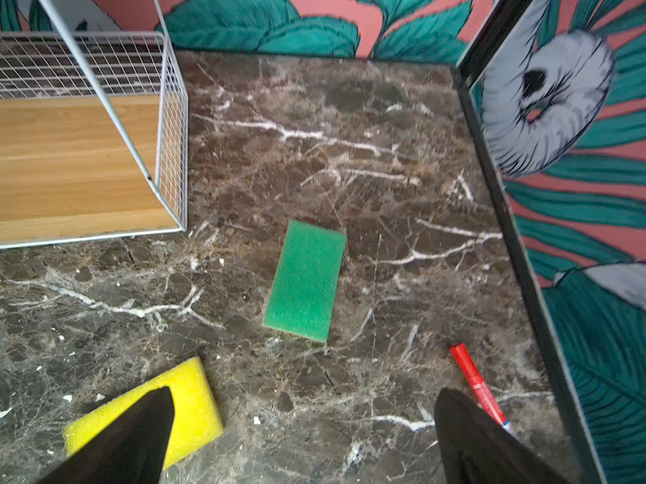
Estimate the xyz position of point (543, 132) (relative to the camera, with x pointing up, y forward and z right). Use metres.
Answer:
(0.144, 0.412, 0.307)

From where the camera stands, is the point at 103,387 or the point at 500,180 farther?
the point at 500,180

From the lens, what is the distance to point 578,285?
0.36 meters

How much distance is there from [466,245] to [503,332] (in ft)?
0.34

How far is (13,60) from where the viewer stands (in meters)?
0.36

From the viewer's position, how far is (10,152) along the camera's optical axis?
0.29 m

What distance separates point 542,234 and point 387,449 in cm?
34.7

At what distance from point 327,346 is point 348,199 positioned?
17.4cm

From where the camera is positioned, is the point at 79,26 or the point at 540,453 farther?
the point at 79,26

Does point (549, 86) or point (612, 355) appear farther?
point (549, 86)

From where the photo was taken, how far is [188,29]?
1.404 ft

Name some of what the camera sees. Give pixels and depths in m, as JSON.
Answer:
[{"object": "green sponge", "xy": [305, 280], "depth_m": 0.292}, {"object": "red pen", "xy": [475, 383], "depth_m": 0.289}]

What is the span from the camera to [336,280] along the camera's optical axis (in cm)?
29.7

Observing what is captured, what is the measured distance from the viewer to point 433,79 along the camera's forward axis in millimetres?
473

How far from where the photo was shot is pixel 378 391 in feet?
0.92

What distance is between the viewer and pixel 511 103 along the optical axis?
0.46 meters

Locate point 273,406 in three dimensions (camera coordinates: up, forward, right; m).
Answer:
(-0.152, 0.260, -0.050)

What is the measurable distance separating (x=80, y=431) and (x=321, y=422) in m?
0.21
